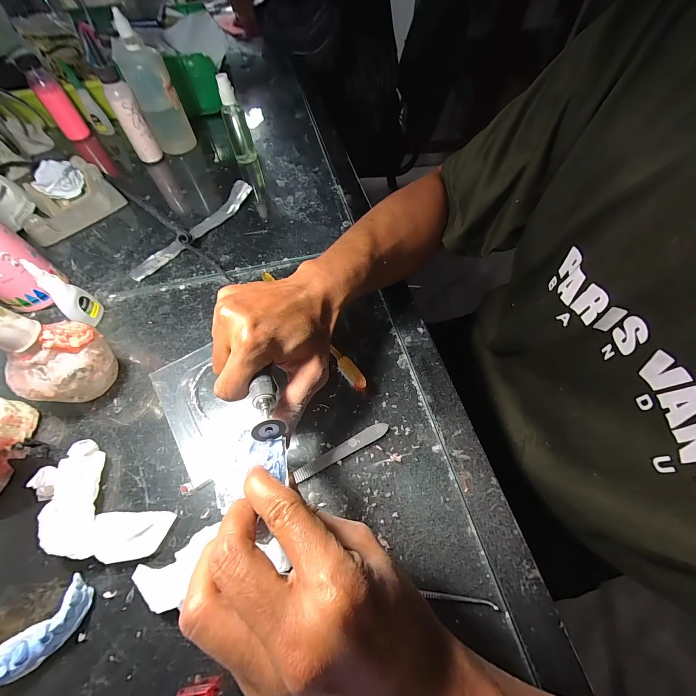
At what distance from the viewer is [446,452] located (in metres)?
0.269

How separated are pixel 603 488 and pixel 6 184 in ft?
2.504

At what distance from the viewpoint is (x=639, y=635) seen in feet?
2.547

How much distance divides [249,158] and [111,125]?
0.283 metres

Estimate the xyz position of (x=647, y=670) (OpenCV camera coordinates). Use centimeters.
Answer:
(72.2, 77.8, 73.4)

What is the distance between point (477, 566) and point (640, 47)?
0.353m

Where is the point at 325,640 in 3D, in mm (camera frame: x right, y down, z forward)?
(-8, 112, 116)

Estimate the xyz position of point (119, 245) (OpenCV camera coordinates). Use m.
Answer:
(-0.306, -0.137, 0.408)

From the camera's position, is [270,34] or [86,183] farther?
[270,34]

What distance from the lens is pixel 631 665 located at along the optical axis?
742 millimetres

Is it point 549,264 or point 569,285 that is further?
point 549,264

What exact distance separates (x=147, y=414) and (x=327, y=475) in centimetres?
18.2

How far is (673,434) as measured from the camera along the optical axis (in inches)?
7.42

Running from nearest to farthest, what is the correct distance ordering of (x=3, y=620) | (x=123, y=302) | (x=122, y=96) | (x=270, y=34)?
(x=3, y=620)
(x=123, y=302)
(x=122, y=96)
(x=270, y=34)

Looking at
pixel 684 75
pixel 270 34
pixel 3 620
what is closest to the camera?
pixel 684 75

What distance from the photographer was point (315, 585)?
125mm

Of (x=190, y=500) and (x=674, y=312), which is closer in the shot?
(x=674, y=312)

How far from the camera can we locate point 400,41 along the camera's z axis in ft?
4.165

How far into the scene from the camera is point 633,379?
21.4 cm

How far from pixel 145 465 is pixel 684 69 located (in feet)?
1.490

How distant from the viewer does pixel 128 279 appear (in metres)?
0.374

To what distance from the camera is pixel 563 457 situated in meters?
0.281

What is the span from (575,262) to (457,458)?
186mm
